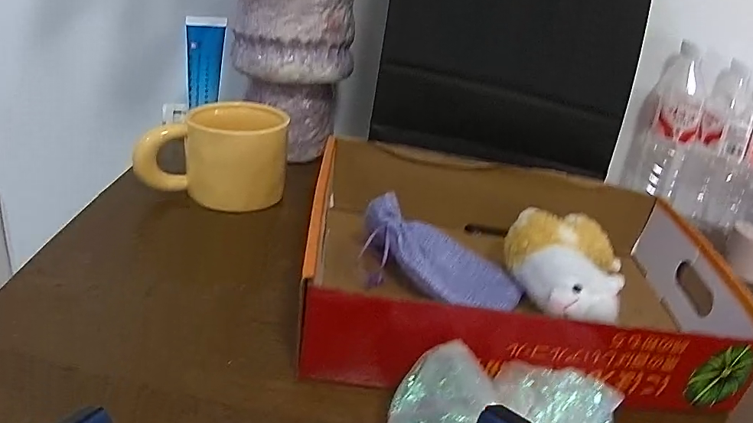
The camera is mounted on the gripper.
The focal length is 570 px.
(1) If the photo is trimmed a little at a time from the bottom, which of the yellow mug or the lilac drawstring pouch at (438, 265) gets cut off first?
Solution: the lilac drawstring pouch
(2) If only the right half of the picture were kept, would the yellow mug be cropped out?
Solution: yes
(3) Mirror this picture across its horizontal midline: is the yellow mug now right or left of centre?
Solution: left
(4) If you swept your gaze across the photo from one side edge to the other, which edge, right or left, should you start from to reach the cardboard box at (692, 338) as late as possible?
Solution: left
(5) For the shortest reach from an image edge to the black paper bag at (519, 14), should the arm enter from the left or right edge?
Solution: right
